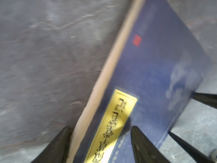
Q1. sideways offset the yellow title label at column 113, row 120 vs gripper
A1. It's 16 millimeters right.

